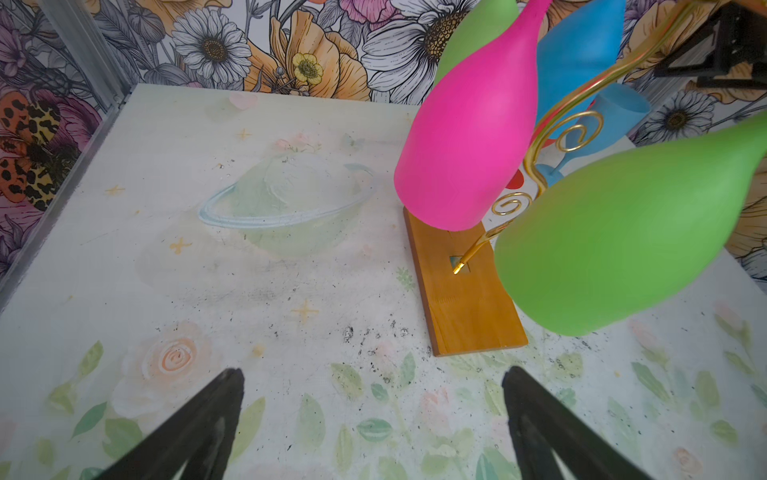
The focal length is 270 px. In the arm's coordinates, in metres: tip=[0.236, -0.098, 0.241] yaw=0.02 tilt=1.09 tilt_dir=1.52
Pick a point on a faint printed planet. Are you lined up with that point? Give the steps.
Faint printed planet: pixel (294, 202)
Going straight down, the gripper lands at: (337, 420)
Error right in the image ≈ -0.086 m
Error up in the image ≈ 0.264 m
Image right, in the arm's axes = (cos(yaw), sin(yaw)) = (cos(0.02), sin(0.02)) = (1.000, 0.020)
Image up, in the arm's axes = (-sin(yaw), cos(yaw)) = (-0.020, 1.000)
Move = error right * image right + error up * image up = -0.086 * (1.000, 0.020) + 0.264 * (-0.020, 1.000) = (-0.091, 0.262) m
New position = tip + move = (0.236, -0.098) + (-0.091, 0.262) = (0.145, 0.164) m
Length of the move = sqrt((-0.091)^2 + 0.262^2) = 0.277 m
Lined up (within 0.02 m)? 0.277 >= 0.02, so no
